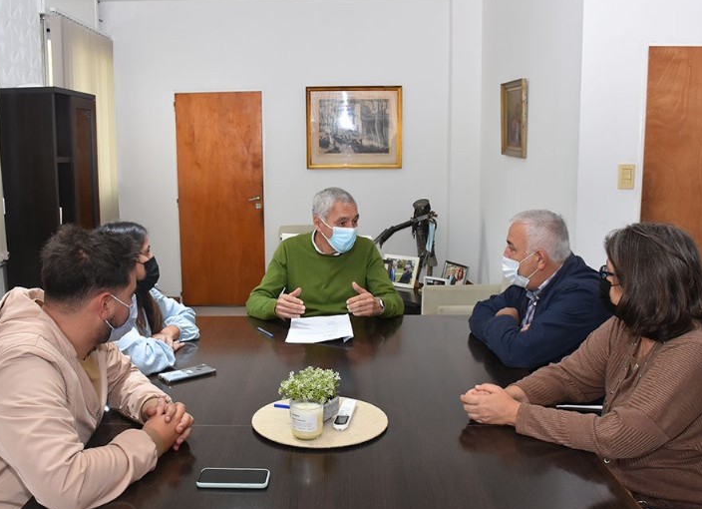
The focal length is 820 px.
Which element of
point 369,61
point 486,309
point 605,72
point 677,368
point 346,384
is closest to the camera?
point 677,368

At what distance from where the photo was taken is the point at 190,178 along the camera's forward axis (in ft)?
25.4

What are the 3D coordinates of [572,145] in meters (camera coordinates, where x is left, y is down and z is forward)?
(-1.23, -0.60, 4.54)

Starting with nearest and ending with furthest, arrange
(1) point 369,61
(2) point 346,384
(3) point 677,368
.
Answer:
(3) point 677,368 < (2) point 346,384 < (1) point 369,61

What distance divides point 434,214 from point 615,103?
2766mm

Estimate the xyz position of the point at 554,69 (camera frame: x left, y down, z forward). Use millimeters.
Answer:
(-1229, -1114, 4940)

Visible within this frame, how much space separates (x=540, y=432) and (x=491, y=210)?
16.5 ft

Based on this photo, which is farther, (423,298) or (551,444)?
(423,298)

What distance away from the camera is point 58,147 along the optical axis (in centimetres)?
502

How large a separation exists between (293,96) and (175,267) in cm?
200

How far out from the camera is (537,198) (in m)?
5.37

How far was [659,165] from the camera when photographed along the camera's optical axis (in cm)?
439

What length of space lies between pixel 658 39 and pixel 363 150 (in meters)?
3.71

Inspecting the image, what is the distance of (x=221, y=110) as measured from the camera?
25.1 feet

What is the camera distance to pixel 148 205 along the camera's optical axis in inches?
308

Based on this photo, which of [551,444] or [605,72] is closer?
[551,444]

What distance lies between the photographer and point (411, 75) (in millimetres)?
7620

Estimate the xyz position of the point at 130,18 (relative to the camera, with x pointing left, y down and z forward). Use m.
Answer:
(2.03, -2.17, 7.58)

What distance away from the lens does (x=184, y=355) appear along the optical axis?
2924mm

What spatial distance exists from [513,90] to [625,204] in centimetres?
194

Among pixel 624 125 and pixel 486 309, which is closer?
pixel 486 309

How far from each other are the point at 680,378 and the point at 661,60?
9.11 feet

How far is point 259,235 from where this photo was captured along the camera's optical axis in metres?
7.82
